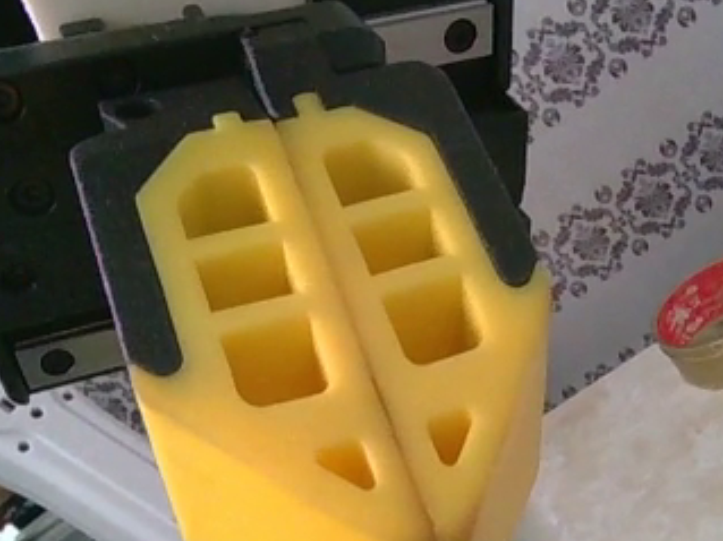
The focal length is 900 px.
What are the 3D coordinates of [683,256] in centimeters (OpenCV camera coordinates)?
(26.5, -1.1, 73.1)

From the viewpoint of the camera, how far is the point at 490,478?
0.093m

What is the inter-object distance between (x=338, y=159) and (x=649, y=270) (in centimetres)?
66.3

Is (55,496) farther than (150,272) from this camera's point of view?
Yes

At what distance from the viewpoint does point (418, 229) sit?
0.371ft

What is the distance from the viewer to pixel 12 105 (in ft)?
0.421

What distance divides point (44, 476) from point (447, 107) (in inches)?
14.84

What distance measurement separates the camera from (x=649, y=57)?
2.227 ft

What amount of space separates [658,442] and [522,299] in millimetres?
527

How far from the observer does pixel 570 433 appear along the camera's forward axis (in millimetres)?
662

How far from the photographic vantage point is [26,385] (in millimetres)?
164

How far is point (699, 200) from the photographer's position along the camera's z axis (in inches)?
28.15

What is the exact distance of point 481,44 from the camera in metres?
0.160

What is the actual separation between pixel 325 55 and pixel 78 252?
0.170 feet

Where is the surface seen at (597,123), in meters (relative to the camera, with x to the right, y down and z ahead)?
(0.181, -0.112, 0.695)

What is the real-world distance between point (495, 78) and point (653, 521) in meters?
0.440

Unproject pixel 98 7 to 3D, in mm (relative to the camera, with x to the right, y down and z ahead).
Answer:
(-38, -38, 135)

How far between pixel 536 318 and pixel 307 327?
0.027 meters

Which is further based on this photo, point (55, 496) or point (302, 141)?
point (55, 496)

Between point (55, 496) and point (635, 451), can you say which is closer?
point (55, 496)

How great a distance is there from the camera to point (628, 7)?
2.184ft

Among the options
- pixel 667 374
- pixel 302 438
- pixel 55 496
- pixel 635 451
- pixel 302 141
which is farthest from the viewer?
pixel 667 374

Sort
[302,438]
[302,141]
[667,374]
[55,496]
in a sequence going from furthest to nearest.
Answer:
[667,374] → [55,496] → [302,141] → [302,438]
